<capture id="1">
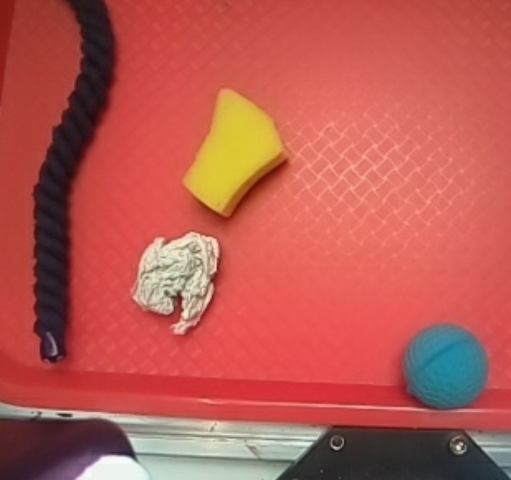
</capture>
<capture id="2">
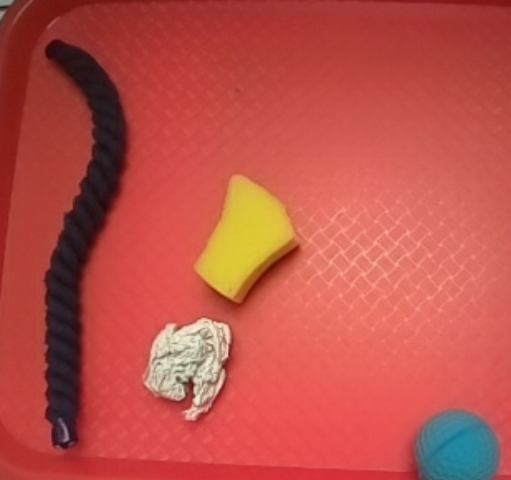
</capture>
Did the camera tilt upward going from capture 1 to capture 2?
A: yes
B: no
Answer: A
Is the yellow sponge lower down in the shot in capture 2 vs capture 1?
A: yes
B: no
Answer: A
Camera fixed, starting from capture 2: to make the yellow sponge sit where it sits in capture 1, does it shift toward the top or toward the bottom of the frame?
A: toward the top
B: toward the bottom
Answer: A
